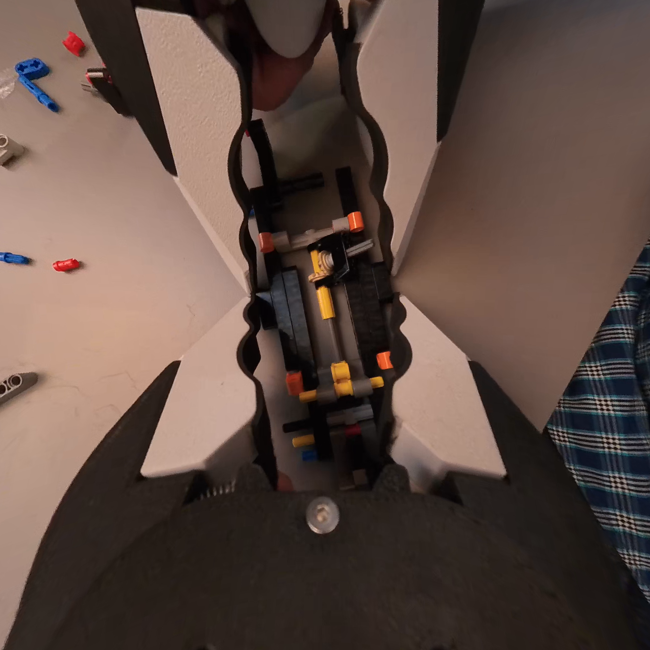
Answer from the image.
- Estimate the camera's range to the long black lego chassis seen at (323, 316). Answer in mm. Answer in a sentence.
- The long black lego chassis seen at (323, 316) sits 144 mm from the camera.
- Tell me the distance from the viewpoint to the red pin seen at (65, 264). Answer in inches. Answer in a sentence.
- Seen from the camera, the red pin seen at (65, 264) lies at a depth of 5.8 in.
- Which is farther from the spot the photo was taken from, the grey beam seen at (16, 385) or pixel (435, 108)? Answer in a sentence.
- For the grey beam seen at (16, 385) versus pixel (435, 108), the deeper object is the grey beam seen at (16, 385).
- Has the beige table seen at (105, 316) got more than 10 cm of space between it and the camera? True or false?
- True.
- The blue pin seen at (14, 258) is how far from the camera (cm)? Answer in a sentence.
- The blue pin seen at (14, 258) lies at roughly 14.6 cm from the camera.
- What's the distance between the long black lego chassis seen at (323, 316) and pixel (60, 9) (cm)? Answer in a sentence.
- The straight-line distance between the long black lego chassis seen at (323, 316) and pixel (60, 9) is 24.2 cm.
